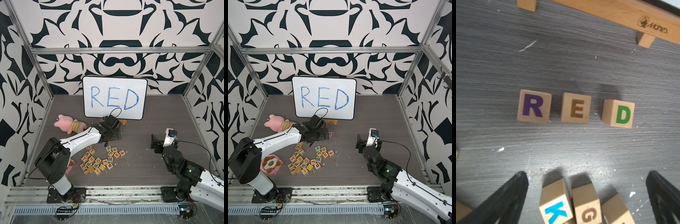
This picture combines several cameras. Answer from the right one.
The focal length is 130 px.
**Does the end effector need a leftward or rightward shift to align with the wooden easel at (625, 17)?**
right

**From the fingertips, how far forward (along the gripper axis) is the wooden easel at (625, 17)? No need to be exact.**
8 cm

